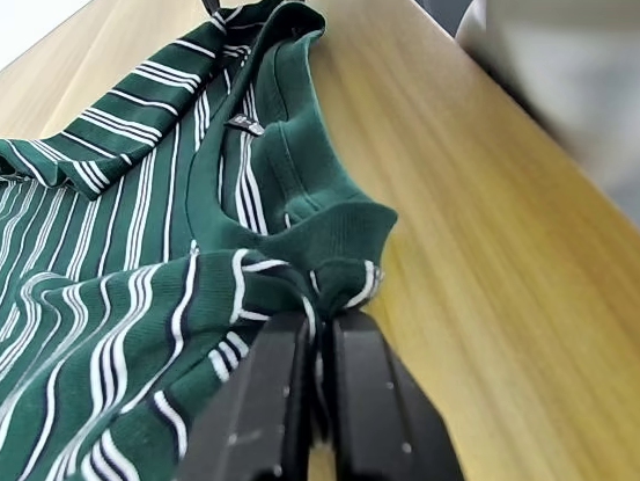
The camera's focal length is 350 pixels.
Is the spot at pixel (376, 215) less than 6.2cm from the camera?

no

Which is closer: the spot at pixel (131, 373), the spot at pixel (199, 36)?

the spot at pixel (131, 373)

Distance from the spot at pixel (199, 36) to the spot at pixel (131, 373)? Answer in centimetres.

22.6cm

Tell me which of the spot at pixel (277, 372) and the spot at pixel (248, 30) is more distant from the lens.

the spot at pixel (248, 30)

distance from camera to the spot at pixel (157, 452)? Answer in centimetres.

7.9cm

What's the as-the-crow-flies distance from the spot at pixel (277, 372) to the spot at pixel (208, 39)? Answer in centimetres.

24.5cm

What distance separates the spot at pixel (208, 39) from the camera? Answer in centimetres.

24.2cm

